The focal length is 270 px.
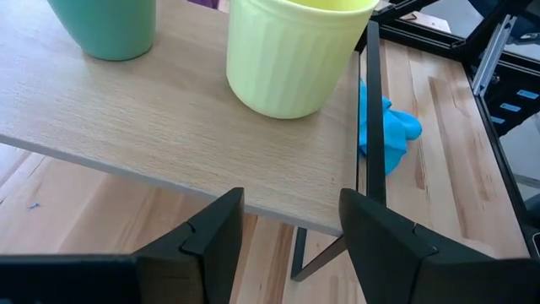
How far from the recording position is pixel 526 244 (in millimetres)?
367

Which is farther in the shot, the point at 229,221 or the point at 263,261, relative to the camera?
the point at 263,261

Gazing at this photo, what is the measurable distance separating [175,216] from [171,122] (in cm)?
14.5

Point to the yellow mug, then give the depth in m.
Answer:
(290, 55), 0.154 m

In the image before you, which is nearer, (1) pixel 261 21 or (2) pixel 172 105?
(1) pixel 261 21

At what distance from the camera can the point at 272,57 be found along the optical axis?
158 mm

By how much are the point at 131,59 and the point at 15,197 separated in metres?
0.201

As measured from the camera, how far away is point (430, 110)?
490 mm

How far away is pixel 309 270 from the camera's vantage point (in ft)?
0.791

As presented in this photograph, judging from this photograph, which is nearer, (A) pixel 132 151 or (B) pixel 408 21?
(A) pixel 132 151

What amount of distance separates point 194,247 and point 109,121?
156mm

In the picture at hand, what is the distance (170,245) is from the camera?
0.203ft

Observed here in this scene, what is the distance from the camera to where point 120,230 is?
278 mm

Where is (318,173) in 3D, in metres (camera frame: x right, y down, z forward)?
(0.032, 0.013, 0.188)

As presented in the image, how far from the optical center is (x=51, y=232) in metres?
0.265

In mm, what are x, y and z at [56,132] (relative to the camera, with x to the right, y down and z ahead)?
(-134, -14, 169)

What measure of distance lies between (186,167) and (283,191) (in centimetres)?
6.4

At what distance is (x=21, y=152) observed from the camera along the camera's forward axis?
303 millimetres
